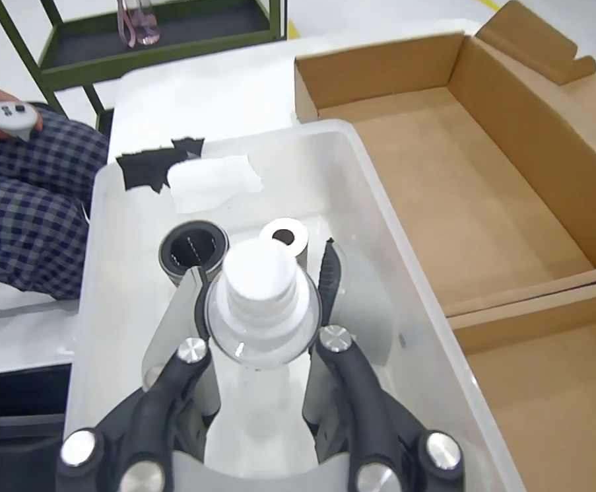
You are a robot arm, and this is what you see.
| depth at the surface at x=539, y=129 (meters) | 0.32 |
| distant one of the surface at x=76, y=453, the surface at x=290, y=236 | surface at x=290, y=236 |
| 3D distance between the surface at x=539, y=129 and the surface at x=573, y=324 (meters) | 0.19 |
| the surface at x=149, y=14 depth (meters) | 0.90 |
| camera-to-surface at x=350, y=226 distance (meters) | 0.27 |
